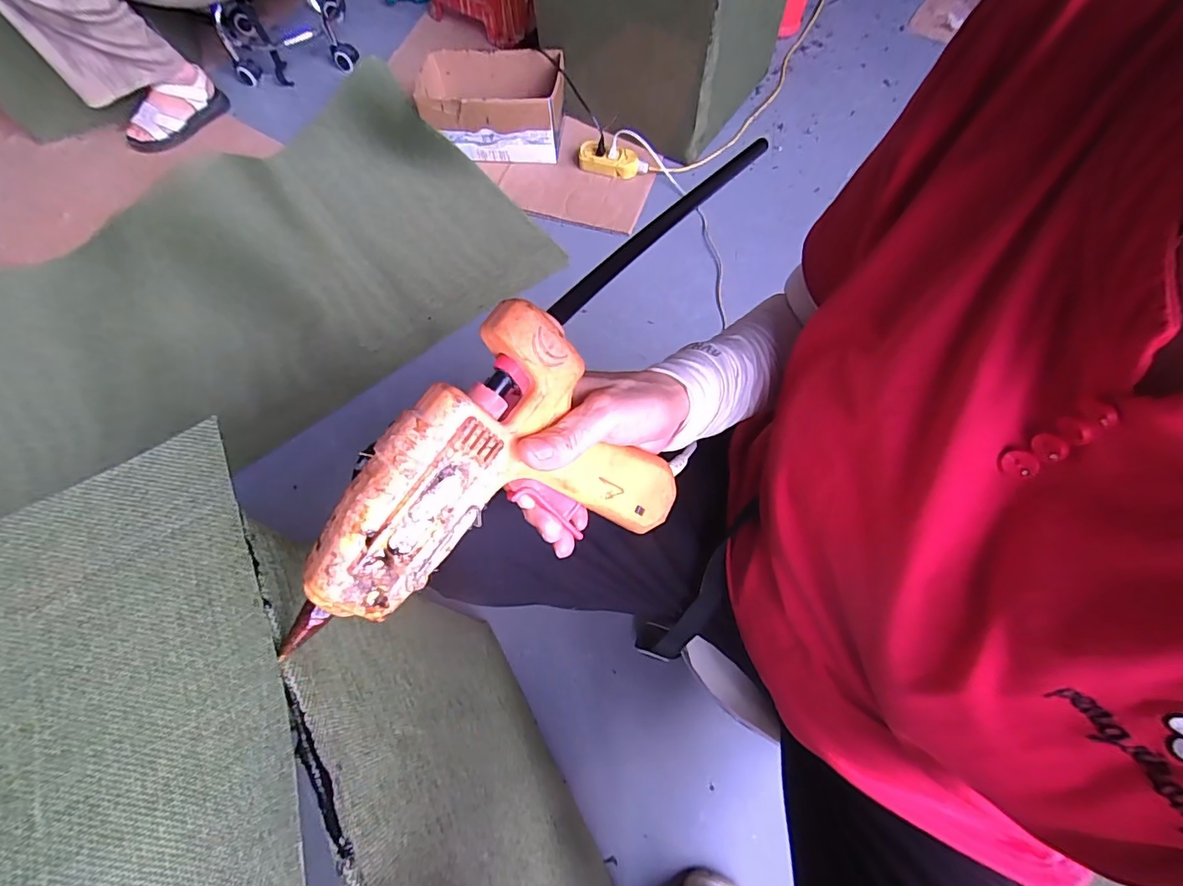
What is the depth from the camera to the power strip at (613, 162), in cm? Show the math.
Edge pixels: (577, 154), (640, 166)
True span across the view ≈ 13.7 cm
Span in the image = √((640 − 577)² + (166 − 154)²) = 64 px
Focal length ≈ 510 px
Distance = focal length × true span / span in the image = 510 × 13.7 / 64 = 109.2 cm
